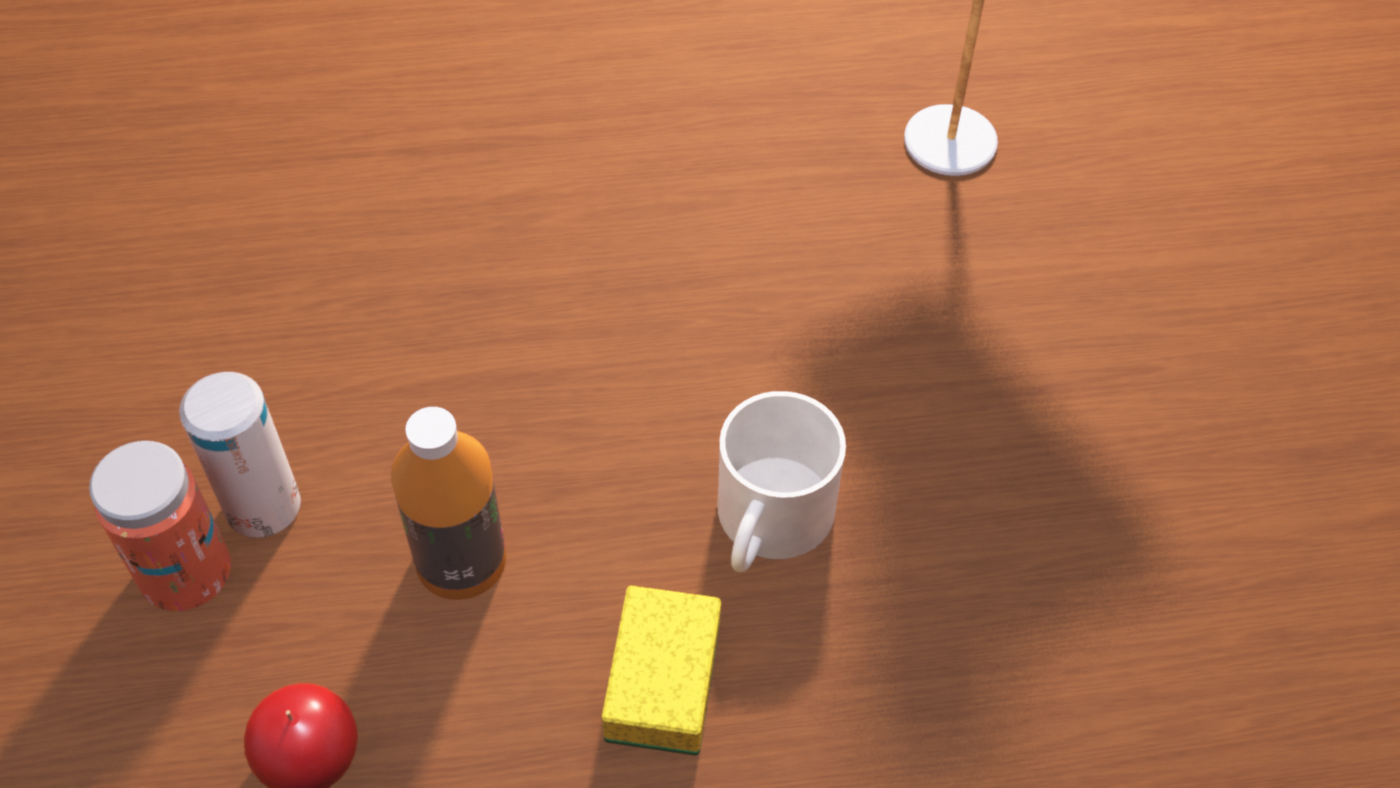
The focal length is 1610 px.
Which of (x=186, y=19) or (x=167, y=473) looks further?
(x=186, y=19)

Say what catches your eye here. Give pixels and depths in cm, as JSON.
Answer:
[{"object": "sponge", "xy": [662, 671], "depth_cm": 103.7}, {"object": "mug", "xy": [779, 461], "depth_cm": 116.8}]

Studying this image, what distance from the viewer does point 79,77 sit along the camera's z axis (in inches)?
54.57

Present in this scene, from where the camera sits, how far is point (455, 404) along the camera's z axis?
1.198 metres

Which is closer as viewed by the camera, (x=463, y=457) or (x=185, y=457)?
(x=463, y=457)

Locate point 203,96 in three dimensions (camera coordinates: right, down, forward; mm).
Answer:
(-424, -254, 1375)

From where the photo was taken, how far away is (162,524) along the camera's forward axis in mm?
1012

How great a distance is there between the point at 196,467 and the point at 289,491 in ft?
0.313

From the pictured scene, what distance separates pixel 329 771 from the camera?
0.993 m

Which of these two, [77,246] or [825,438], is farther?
[77,246]

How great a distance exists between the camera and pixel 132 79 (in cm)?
138.6

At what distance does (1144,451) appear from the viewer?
1.182 meters

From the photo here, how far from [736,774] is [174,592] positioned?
0.391 meters

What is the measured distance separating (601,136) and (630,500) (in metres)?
0.357

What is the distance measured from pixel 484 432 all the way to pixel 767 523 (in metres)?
0.233

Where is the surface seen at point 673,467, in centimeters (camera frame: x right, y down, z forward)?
(-1.9, 5.3, 116.9)

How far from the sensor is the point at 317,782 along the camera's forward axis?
0.992m

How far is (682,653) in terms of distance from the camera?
3.426 feet
